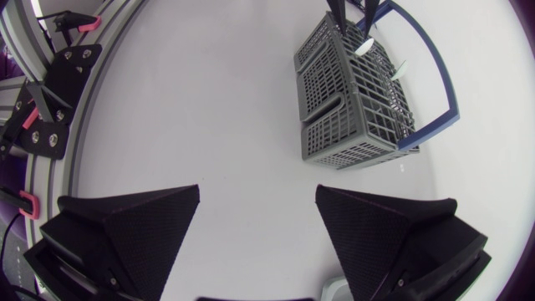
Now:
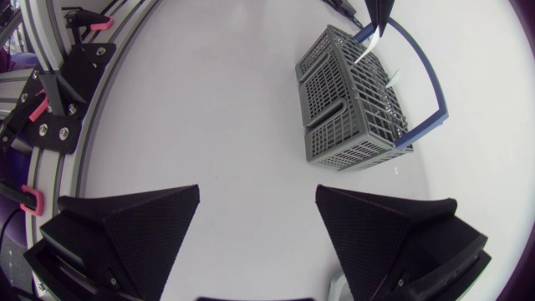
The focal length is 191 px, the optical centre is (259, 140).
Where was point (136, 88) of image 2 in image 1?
[124, 87]
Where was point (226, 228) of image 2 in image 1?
[213, 231]
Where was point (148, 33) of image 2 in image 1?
[137, 29]
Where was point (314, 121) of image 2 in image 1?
[311, 116]
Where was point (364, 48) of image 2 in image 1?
[368, 36]
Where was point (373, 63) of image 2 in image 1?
[378, 53]
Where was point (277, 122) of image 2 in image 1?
[270, 117]
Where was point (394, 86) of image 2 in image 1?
[400, 79]
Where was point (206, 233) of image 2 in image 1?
[193, 235]
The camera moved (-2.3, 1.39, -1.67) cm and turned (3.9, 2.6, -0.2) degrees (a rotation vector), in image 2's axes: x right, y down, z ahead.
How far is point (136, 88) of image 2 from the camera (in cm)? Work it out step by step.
Same point in image 1: (124, 87)
Lens distortion: too large to triangulate
Estimated depth ≈ 21.8 cm
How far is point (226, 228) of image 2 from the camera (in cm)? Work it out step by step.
Same point in image 1: (213, 231)
Lens distortion: too large to triangulate
Estimated depth ≈ 20.2 cm
